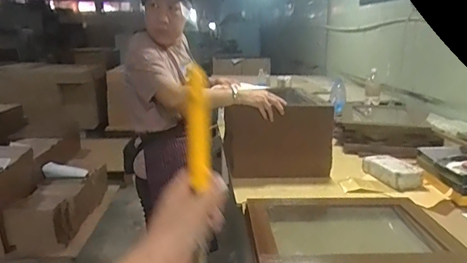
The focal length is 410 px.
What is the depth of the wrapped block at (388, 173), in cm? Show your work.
Edges: (362, 158), (421, 184)
Real size: about 22.3 cm
Apparent size = sqrt((421 - 362)^2 + (184 - 158)^2) = 64 px
Depth = focal length * real size / apparent size = 410 * 22.3 / 64 = 142.9 cm
